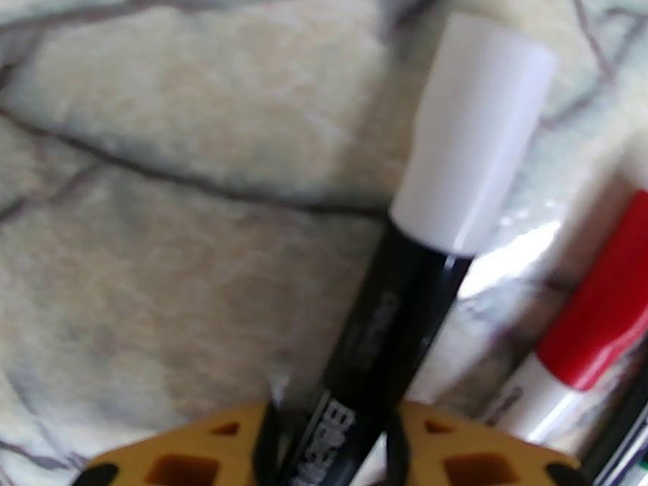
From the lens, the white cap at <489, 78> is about 6.2 centimetres away.
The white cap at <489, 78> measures 1.6 centimetres across.
